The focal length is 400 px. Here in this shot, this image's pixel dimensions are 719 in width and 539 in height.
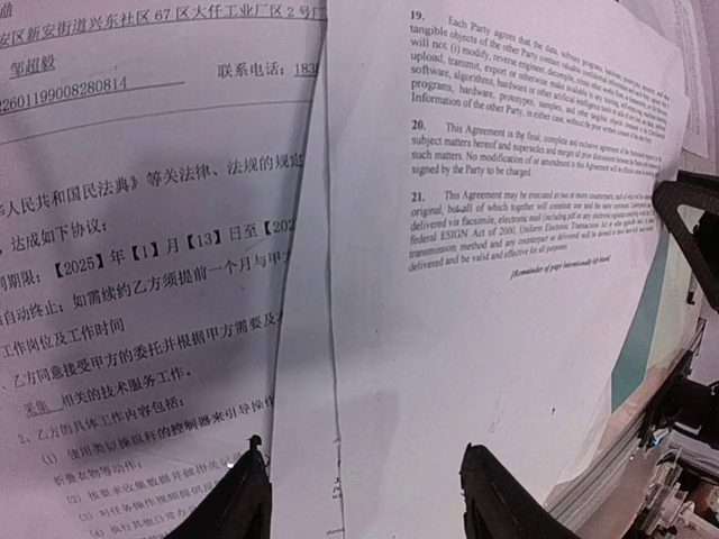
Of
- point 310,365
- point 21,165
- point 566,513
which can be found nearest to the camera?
point 21,165

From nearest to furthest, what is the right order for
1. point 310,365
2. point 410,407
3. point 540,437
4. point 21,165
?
point 21,165, point 310,365, point 410,407, point 540,437

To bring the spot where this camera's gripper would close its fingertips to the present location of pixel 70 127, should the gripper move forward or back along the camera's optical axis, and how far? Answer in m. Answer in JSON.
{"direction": "back", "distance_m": 0.021}

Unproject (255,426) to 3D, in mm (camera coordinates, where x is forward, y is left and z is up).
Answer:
(116, 33, -49)

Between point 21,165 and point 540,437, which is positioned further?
point 540,437

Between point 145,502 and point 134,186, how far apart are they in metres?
0.10

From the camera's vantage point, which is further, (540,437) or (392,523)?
(540,437)

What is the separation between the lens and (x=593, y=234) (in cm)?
15.7

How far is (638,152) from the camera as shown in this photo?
0.15 meters

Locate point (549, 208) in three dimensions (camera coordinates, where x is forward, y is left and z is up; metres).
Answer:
(0.142, -0.074, 0.024)

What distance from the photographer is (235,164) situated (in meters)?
0.10

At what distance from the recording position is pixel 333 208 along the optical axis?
4.47 inches

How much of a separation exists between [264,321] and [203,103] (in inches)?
2.44

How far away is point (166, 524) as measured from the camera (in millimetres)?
105

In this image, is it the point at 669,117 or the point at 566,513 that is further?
the point at 566,513

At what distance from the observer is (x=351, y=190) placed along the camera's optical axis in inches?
4.53

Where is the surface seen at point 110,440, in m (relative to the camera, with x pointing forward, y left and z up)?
(0.092, 0.073, -0.049)

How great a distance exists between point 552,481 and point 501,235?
0.20m

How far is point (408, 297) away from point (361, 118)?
57 mm

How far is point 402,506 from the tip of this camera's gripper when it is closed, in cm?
9.0

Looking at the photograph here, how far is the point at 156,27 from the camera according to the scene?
0.08 metres

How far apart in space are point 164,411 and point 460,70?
5.51 inches

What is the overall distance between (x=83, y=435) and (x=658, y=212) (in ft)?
0.89

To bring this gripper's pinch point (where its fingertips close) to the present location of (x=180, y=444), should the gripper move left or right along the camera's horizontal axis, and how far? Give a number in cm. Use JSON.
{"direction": "left", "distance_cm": 5.6}

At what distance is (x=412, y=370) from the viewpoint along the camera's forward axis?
136 mm

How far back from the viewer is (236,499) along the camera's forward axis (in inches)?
2.73

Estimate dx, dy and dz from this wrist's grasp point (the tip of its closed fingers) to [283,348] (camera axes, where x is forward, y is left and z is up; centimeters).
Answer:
(2.1, 2.4, 2.7)
